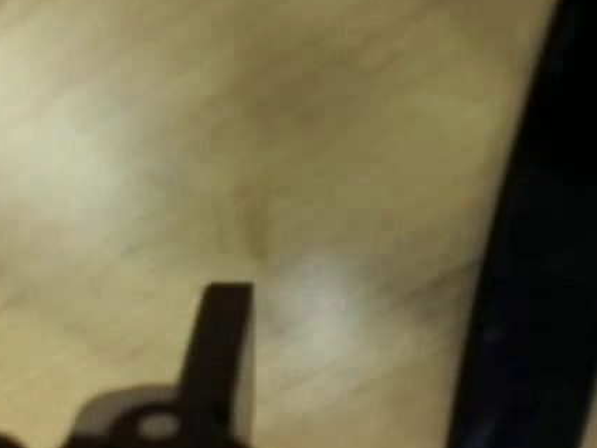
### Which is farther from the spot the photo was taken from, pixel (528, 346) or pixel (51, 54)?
pixel (528, 346)

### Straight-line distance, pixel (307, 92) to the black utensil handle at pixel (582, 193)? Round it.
about 4 centimeters

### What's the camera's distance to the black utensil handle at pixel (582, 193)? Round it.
about 15 centimeters

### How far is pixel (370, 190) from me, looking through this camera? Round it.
about 15 centimeters

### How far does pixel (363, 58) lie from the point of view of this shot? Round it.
about 14 centimeters

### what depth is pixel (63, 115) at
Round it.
about 15 centimeters

